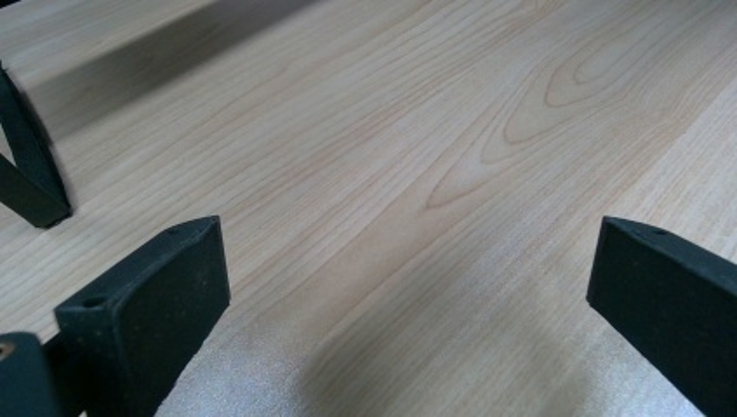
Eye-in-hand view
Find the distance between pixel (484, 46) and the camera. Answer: Maybe 16.8 centimetres.
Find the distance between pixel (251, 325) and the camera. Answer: Maybe 10.1 centimetres.
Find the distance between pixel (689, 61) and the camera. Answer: Maybe 14.3 centimetres.
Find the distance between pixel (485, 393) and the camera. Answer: Maybe 8.4 centimetres.
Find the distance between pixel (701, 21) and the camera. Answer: Maybe 15.7 centimetres.
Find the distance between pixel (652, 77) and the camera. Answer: Maybe 14.1 centimetres.
